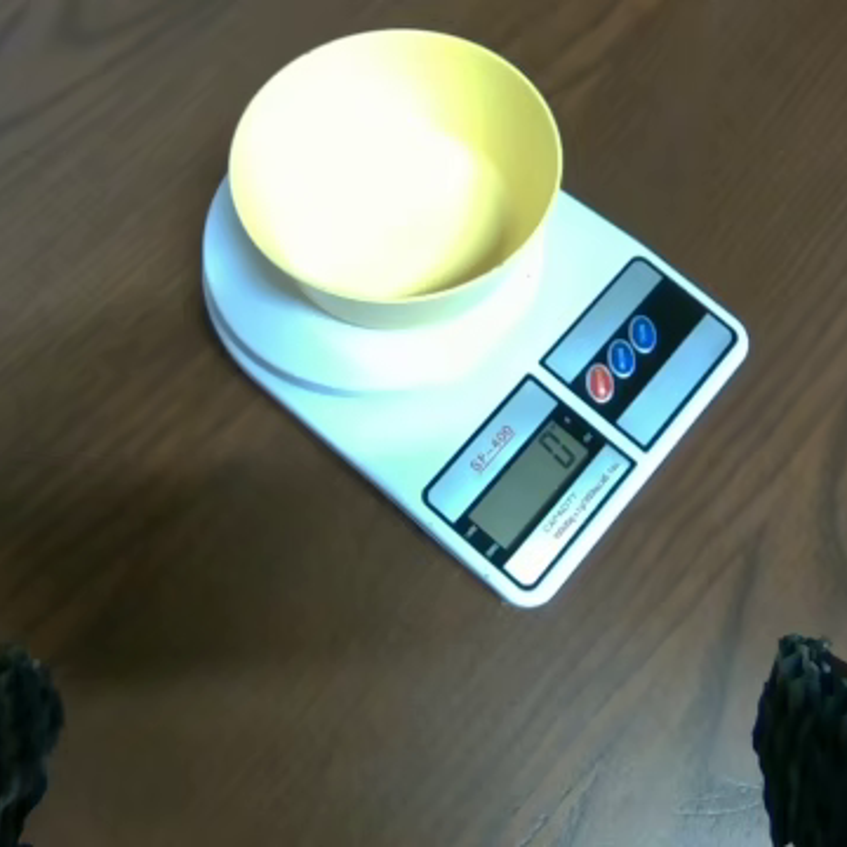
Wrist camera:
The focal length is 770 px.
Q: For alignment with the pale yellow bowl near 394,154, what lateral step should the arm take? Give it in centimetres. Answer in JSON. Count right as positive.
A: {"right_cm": -0.8}
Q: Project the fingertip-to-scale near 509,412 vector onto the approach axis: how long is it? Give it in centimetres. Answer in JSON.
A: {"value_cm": 20.2}
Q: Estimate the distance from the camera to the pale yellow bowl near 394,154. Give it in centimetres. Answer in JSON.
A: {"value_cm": 31.4}
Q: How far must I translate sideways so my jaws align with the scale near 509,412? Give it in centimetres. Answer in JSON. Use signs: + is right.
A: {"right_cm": 3.8}
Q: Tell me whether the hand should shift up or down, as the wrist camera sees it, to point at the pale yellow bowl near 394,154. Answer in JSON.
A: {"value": "up"}
